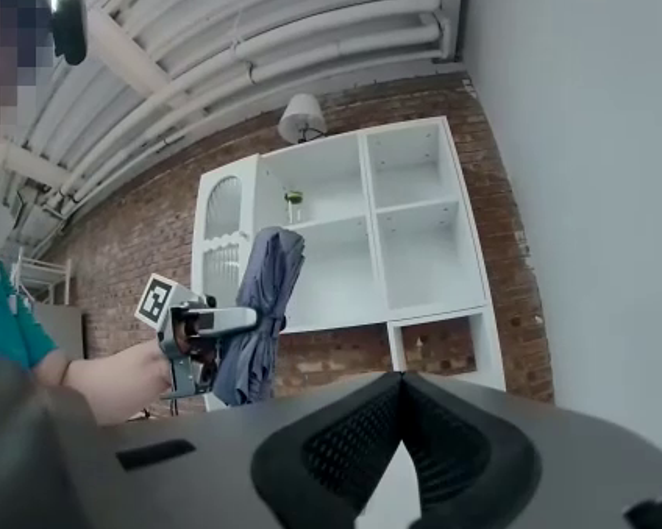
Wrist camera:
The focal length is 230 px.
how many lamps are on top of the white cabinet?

There is one lamp on top of the cabinet.

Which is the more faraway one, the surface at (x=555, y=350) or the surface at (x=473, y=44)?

the surface at (x=473, y=44)

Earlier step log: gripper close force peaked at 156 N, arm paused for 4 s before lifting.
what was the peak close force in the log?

156 N

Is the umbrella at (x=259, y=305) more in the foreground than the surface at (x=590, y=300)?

yes

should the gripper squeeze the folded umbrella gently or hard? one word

Gently

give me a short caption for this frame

Folded umbrella held near white shelving unit

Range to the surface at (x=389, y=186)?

93.4 centimeters

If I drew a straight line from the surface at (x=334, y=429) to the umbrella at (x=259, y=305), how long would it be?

23.4 centimeters

